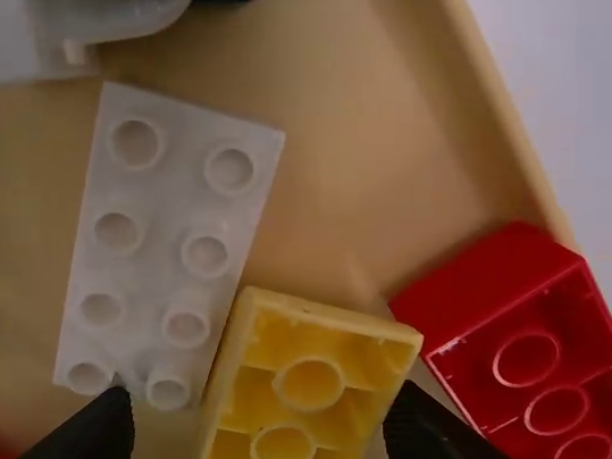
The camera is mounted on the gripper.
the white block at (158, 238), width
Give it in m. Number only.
0.031
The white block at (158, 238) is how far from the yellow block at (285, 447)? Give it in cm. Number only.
4.7
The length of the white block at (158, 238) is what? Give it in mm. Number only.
56
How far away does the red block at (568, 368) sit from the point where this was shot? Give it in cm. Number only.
8.6
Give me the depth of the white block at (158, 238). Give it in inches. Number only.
3.2
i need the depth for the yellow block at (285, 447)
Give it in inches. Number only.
3.4
